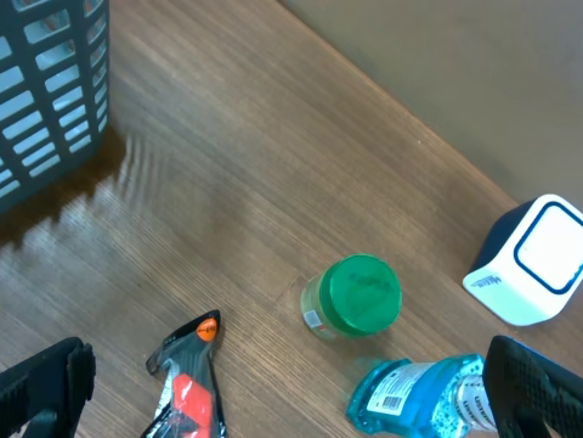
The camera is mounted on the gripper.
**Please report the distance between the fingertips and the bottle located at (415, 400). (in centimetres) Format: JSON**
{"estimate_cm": 22.6}

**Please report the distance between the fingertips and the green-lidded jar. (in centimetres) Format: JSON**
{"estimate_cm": 23.3}

